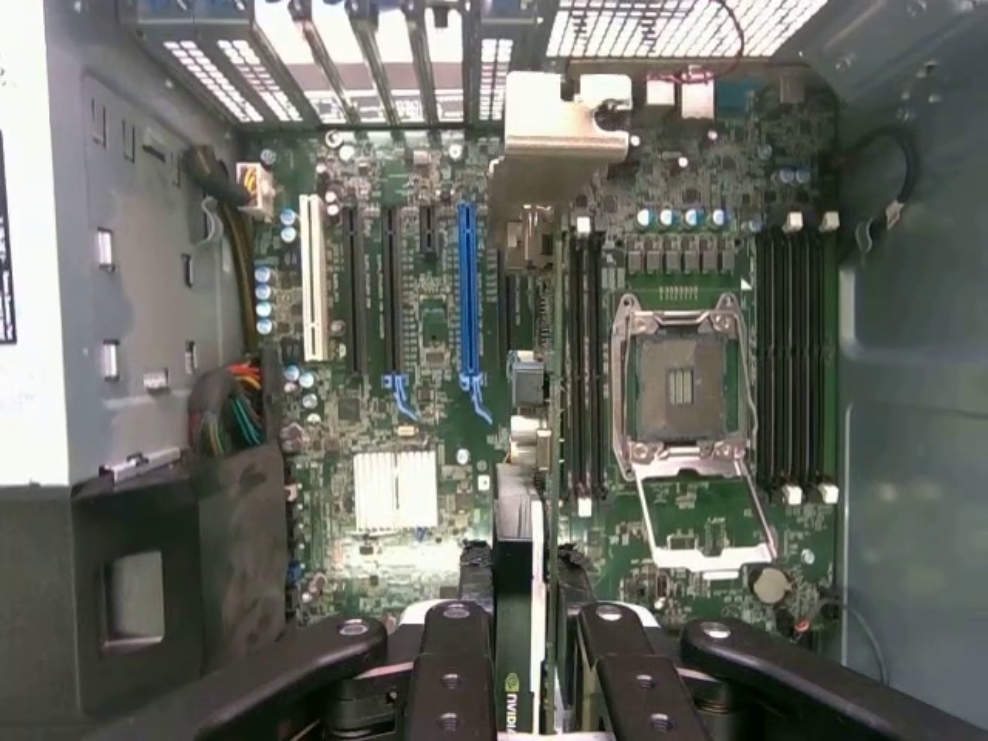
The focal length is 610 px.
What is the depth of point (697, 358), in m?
0.336
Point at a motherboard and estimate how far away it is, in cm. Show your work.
Position in the image: (695, 332)
Edges: (278, 355), (834, 355)
Size in pixels = 834 - 278 = 556 px
Actual size ~ 30.7 cm
Distance from the camera = focal length * actual size / size in pixels = 610 * 30.7 / 556 = 33.7 cm
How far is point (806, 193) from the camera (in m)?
0.335
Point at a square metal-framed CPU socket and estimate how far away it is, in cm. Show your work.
Position in the image: (681, 385)
Edges: (679, 311), (684, 470)
Size in pixels = sqrt((684 - 679)**2 + (470 - 311)**2) = 159 px
Actual size ~ 8.7 cm
Distance from the camera = focal length * actual size / size in pixels = 610 * 8.7 / 159 = 33.4 cm
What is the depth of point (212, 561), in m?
0.227
